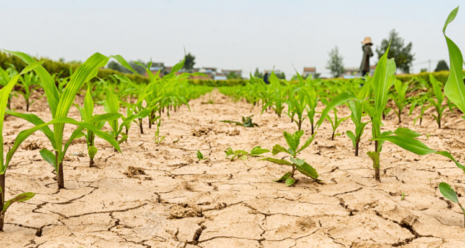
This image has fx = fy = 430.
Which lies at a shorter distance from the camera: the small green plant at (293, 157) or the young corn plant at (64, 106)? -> the young corn plant
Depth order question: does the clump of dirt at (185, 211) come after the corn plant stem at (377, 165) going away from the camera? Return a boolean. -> false
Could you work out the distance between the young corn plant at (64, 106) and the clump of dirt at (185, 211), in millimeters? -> 318mm
